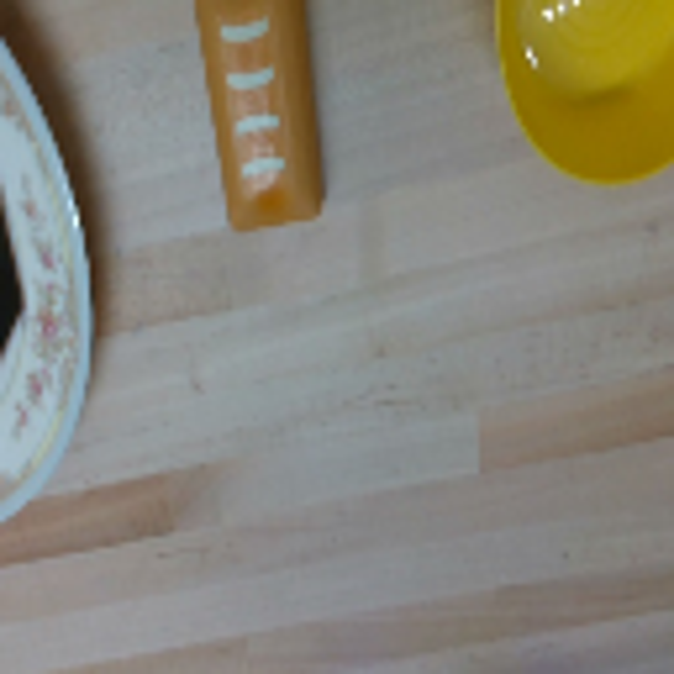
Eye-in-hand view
Which is nearest the camera out of the round yellow bowl at [602, 81] and point [255, 613]?
A. the round yellow bowl at [602, 81]
B. point [255, 613]
A
Could you estimate how far point [534, 113] is from the camera?
A. 93 mm
B. 51 mm
C. 313 mm
D. 171 mm
C
Say how far point [434, 355] is from point [255, 613].
A. 133 mm
B. 190 mm
C. 272 mm
B
Check whether the bread at [260, 107] lies at a greater depth than point [434, 355].
A. No
B. Yes
A
From the viewpoint of this shot, is point [71, 634] under 290 mm away?
A. No
B. Yes
A
